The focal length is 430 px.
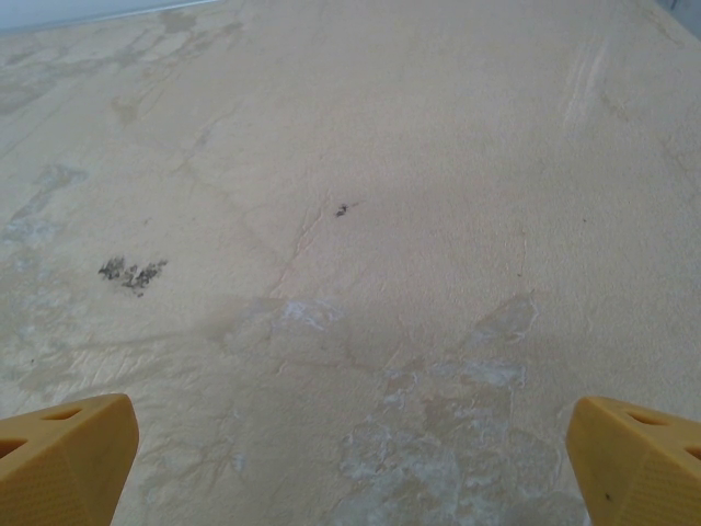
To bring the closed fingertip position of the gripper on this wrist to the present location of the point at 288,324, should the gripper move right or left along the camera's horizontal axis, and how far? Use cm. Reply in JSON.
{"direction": "left", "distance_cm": 2.4}

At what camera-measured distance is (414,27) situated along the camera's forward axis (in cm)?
29.0

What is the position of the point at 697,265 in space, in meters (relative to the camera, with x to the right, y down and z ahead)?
(0.135, 0.002, 0.165)

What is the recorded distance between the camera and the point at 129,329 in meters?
0.18

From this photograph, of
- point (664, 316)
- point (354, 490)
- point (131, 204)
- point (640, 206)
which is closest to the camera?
point (354, 490)

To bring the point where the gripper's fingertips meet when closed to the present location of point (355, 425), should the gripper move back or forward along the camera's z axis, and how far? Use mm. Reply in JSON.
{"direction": "forward", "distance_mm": 51}

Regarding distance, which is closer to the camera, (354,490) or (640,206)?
(354,490)

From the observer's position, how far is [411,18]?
0.30 meters

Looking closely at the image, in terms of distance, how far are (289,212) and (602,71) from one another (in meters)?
0.19

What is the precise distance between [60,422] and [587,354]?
0.15 meters

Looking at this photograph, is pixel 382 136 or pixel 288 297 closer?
pixel 288 297

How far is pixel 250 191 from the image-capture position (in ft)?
0.71

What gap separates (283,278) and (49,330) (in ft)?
0.33

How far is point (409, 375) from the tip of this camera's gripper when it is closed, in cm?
6.3

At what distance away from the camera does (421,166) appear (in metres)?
0.21

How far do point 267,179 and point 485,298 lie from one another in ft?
0.40

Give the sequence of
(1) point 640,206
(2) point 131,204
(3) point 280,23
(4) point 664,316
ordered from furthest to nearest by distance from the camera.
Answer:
(3) point 280,23 > (2) point 131,204 > (1) point 640,206 > (4) point 664,316

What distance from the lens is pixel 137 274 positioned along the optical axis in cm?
19.3

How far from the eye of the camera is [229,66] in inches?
11.33

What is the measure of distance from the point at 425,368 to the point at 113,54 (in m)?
0.32

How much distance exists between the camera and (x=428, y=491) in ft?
0.43

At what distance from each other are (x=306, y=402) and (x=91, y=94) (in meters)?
0.26

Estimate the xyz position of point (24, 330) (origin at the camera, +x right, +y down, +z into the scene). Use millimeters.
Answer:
(-138, 30, 182)

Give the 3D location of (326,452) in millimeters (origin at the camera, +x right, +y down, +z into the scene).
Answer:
(-7, 63, 141)

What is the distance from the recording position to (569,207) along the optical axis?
0.618 ft

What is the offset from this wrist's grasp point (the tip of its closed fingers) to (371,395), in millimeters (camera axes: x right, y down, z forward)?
(8, 13, 56)
